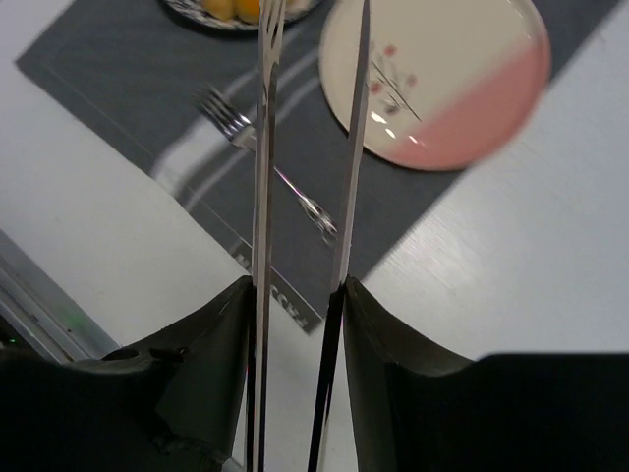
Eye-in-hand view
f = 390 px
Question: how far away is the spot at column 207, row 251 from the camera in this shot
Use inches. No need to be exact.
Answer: 15 in.

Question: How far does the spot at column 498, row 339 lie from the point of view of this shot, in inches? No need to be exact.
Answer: 14 in.

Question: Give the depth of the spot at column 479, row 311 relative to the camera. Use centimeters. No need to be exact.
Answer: 35 cm.

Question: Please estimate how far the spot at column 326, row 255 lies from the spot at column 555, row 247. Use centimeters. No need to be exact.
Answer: 21 cm.

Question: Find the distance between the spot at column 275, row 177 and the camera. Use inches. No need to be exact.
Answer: 15 in.

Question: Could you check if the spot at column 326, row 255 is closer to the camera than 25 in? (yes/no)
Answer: Yes.

